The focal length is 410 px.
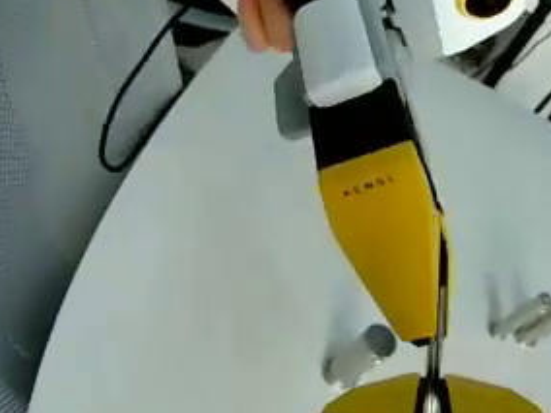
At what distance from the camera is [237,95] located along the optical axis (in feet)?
1.25

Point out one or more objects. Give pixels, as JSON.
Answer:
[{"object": "thin cotter pin", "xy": [435, 348]}]

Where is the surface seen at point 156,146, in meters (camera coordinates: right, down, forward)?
(-0.098, -0.046, 0.321)

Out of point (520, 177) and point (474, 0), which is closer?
point (474, 0)

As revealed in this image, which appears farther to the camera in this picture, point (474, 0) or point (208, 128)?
point (208, 128)

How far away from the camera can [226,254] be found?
0.28 m

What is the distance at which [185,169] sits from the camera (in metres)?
0.32

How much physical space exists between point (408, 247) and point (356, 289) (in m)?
0.20

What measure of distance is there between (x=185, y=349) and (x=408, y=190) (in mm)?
189

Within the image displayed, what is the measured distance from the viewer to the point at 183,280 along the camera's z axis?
26.1 centimetres

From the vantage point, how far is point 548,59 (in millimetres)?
1639

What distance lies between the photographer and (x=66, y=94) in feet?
0.87

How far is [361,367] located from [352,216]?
0.465 feet

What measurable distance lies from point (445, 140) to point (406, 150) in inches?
14.82

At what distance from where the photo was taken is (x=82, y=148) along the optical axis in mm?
290

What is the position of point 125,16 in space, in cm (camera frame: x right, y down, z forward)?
(-13.0, -14.3, 28.8)

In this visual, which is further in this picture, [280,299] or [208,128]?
[208,128]

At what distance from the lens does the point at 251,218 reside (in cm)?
30.4
